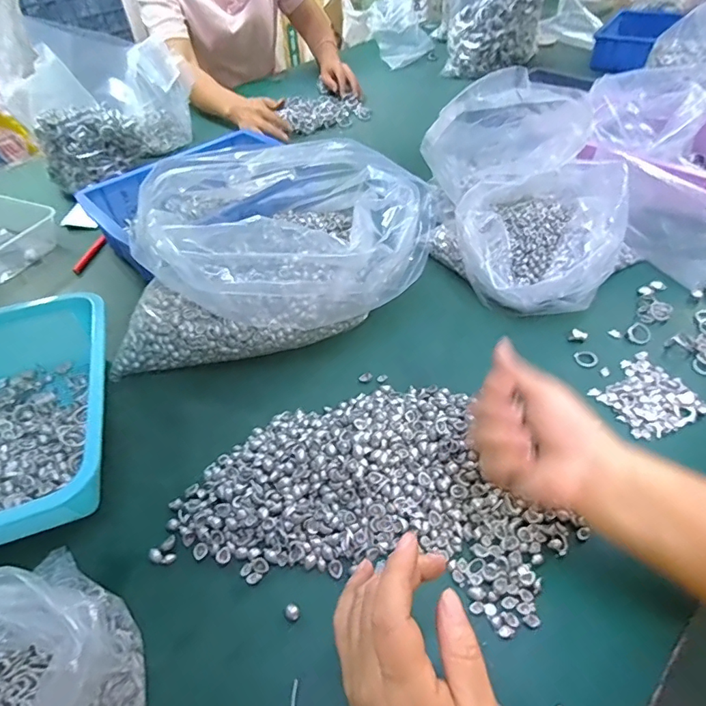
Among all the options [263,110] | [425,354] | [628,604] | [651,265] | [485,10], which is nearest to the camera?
[628,604]

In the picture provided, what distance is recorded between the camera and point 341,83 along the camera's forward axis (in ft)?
3.376

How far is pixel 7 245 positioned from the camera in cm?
67.9

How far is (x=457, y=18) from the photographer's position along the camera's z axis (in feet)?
3.542

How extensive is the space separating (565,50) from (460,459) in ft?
4.235

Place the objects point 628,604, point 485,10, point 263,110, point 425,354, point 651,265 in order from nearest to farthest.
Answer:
point 628,604, point 425,354, point 651,265, point 263,110, point 485,10

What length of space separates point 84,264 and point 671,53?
93.3 centimetres

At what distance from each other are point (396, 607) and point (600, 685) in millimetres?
191

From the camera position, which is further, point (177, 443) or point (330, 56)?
point (330, 56)

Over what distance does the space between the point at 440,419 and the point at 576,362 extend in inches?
6.97

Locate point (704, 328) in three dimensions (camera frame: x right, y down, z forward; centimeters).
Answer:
(38.5, -2.7, 50.9)

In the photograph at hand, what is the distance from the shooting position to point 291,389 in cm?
49.4

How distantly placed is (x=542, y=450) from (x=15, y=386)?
20.90 inches

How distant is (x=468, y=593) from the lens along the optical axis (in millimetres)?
344

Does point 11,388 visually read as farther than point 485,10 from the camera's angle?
No

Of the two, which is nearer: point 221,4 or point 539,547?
point 539,547

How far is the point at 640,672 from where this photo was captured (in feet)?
1.015

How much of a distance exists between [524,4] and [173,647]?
1296mm

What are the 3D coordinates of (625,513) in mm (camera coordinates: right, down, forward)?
(171, 101, 292)

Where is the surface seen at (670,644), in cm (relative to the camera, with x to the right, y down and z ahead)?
(21.8, 20.0, 31.9)

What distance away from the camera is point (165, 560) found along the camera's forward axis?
37.5 cm

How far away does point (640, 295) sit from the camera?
0.551 m

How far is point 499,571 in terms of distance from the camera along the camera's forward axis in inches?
13.85
